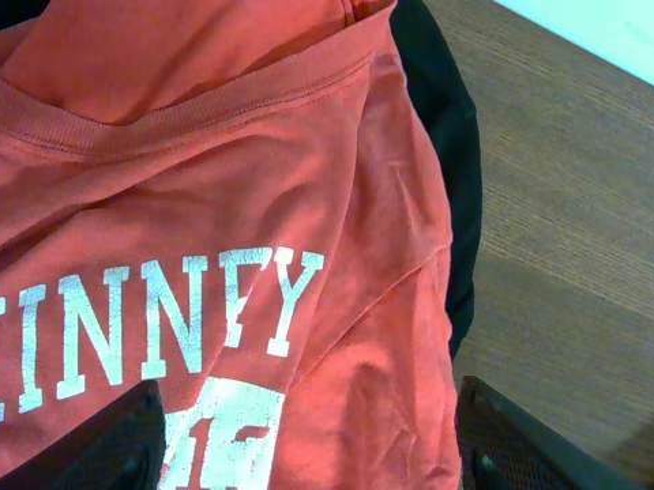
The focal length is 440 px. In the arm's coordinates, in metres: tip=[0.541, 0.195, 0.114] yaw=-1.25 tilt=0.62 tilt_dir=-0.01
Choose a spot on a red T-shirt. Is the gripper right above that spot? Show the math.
Red T-shirt: at (162, 206)
Where the gripper would land: (265, 359)
Gap right in the picture ≈ -0.040 m
Gap up in the picture ≈ 0.058 m
Picture right, in the arm's axes = (cos(yaw), sin(yaw)) = (cos(-1.25), sin(-1.25)) = (0.315, -0.949)
Picture up, in the arm's axes = (-sin(yaw), cos(yaw)) = (0.949, 0.315)
Move = gap right * picture right + gap up * picture up = -0.040 * (0.315, -0.949) + 0.058 * (0.949, 0.315) = (0.042, 0.056) m
Target = tip + move = (0.541, 0.195) + (0.042, 0.056) = (0.583, 0.251) m
Length of the move = sqrt(0.042^2 + 0.056^2) = 0.070 m
Lined up (within 0.02 m)? 0.070 >= 0.02, so no
